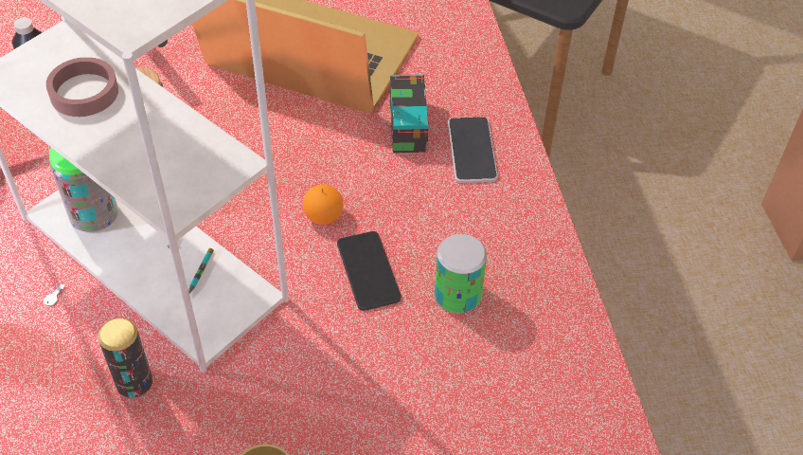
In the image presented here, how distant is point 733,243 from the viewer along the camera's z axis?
8.214ft

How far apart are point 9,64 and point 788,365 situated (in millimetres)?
1682

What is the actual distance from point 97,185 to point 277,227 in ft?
1.08

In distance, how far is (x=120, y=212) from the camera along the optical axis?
173.3cm

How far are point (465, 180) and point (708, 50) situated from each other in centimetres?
141.1

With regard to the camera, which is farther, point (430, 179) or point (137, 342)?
point (430, 179)

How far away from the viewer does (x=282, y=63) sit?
1870 mm

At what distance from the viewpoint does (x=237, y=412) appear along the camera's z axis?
152.0cm

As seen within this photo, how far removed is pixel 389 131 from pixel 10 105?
2.171ft

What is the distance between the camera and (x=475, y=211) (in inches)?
69.38

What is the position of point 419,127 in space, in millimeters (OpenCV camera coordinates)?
(31, -169, 1796)

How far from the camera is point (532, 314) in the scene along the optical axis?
1.64 metres

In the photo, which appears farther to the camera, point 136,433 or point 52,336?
point 52,336

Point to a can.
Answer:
[125,357]

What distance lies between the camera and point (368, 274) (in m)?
1.67

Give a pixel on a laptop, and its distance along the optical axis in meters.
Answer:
(308, 49), 1.804 meters

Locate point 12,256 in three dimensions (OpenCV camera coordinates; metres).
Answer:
(-0.617, 0.046, 1.688)

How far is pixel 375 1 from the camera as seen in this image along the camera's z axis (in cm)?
209.8

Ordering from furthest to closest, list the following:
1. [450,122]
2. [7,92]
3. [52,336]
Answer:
[450,122]
[52,336]
[7,92]
